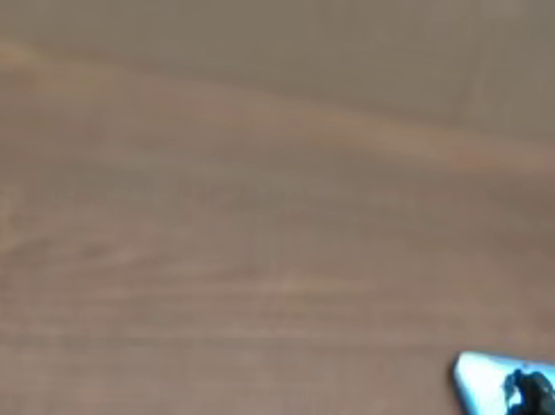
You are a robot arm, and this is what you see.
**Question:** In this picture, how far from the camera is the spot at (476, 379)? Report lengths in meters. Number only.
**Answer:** 0.384

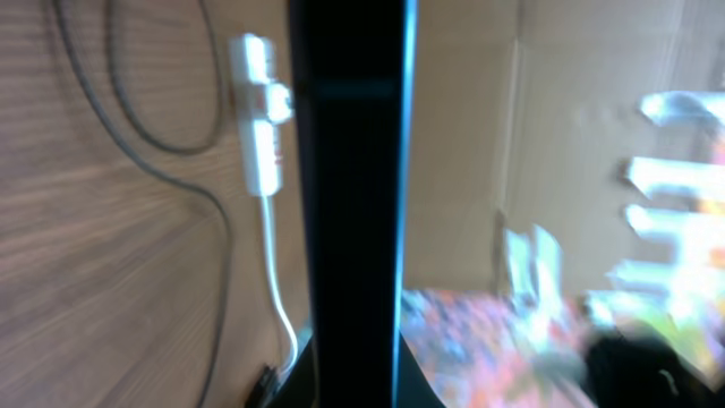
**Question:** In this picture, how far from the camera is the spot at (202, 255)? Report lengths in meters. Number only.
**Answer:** 0.405

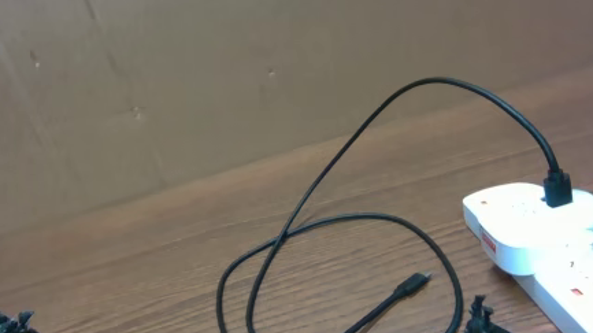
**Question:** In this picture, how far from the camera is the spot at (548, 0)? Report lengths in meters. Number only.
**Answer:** 0.593

